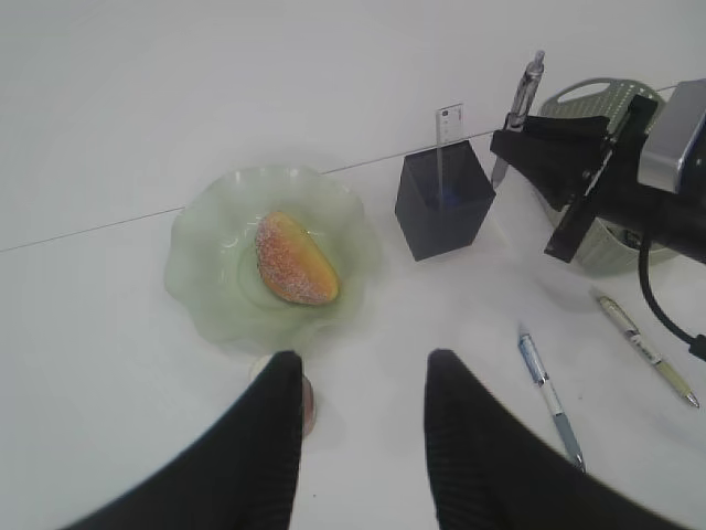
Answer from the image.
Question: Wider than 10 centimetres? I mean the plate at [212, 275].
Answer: Yes

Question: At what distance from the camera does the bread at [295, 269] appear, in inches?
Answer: 21.4 inches

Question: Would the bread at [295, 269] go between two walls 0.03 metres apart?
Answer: No

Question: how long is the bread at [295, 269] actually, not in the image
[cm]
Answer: 10.7 centimetres

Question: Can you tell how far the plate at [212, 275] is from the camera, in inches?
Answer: 23.2 inches

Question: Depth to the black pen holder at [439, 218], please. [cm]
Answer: 53.8 centimetres

